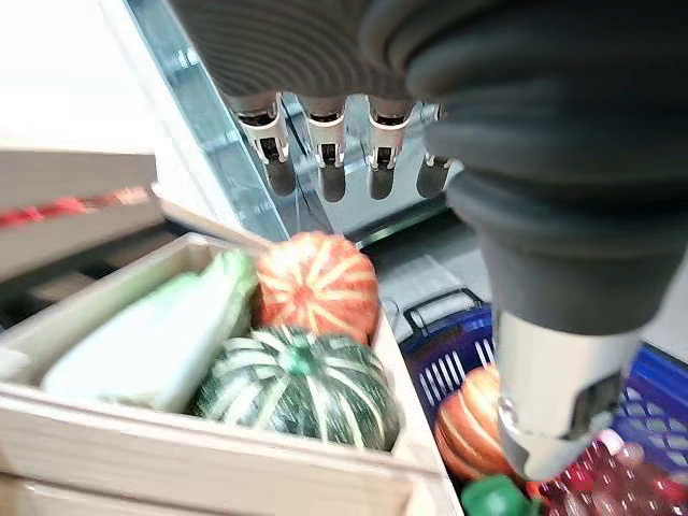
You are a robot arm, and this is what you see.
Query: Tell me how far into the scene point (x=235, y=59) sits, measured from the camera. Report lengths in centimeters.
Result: 7.3
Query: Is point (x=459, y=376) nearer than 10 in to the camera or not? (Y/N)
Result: N
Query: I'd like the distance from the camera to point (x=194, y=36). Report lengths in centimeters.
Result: 6.7
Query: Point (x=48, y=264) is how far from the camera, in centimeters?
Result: 34.2
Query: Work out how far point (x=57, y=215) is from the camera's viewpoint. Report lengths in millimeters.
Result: 353
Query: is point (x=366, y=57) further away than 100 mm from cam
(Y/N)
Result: N
